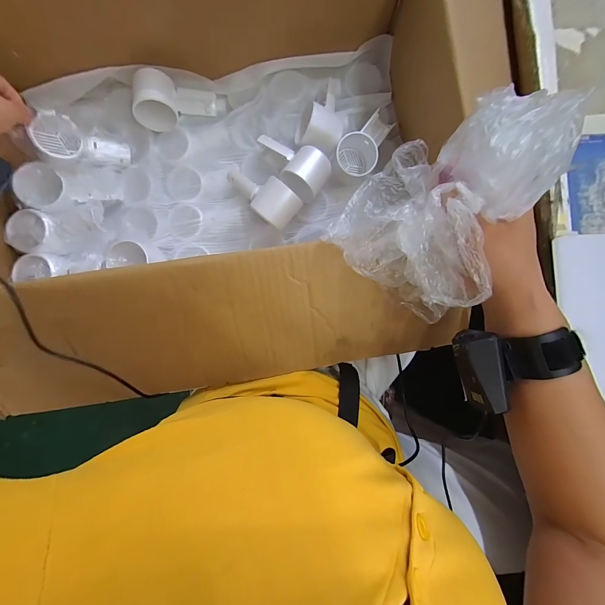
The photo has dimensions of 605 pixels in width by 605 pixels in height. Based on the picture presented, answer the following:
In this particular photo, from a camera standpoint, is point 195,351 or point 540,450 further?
point 195,351

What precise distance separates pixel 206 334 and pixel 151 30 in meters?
0.448

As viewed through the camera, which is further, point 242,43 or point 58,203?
point 242,43

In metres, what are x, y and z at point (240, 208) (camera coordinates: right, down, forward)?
(-0.096, -0.145, 0.463)

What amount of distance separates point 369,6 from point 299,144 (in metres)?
0.206

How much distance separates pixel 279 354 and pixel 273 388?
0.138ft

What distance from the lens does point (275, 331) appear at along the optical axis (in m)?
0.334

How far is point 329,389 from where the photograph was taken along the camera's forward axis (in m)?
0.362

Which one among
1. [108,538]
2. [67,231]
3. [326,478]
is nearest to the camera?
[108,538]

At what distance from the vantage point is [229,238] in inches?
18.22

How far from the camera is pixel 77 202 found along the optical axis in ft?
1.391

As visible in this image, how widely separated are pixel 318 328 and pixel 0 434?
1.310 meters

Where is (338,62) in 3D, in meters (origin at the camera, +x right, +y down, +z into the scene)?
(0.056, -0.375, 0.468)

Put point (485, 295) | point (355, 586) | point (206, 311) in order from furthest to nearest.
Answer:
point (206, 311) → point (485, 295) → point (355, 586)

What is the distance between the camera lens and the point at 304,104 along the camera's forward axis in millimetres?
455

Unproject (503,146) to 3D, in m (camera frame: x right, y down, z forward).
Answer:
(0.122, -0.095, 0.181)

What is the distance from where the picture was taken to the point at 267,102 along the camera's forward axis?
1.580 ft

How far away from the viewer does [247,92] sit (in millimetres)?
469

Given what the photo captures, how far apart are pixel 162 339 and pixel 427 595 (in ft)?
0.973

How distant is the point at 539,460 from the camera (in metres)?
0.255

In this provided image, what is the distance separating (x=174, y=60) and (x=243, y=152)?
17.8 cm

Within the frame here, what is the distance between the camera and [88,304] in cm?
28.6

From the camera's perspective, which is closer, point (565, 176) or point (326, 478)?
point (326, 478)
